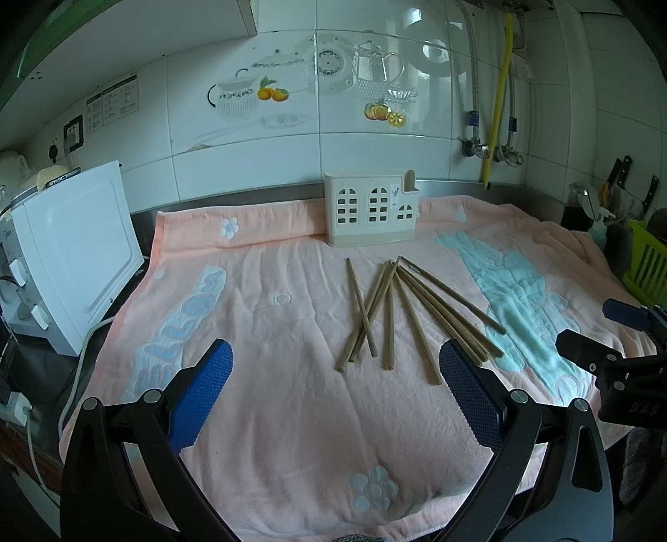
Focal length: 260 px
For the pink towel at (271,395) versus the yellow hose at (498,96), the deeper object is the yellow hose.
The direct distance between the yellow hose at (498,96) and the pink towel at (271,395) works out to 76.4 centimeters.
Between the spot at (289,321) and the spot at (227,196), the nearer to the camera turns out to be the spot at (289,321).
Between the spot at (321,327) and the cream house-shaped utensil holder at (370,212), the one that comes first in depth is the spot at (321,327).
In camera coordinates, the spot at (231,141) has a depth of 45.9 centimeters.
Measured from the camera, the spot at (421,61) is 42.8 centimeters away.
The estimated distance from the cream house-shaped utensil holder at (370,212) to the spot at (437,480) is 44.7 centimeters.
